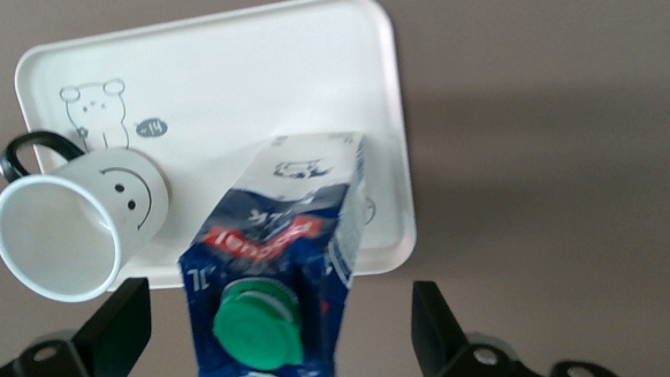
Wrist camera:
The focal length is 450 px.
Quick one: tapping the green cap seen at <257, 326> to move it nearer the white cup. left or right side, as seen in the image?
right

Does the white cup fall short of being as far from the camera as the green cap seen at <257, 326>?
no

Seen from the camera, does reaching the white cup from its right put the hand between the green cap seen at <257, 326> and the white cup?
yes

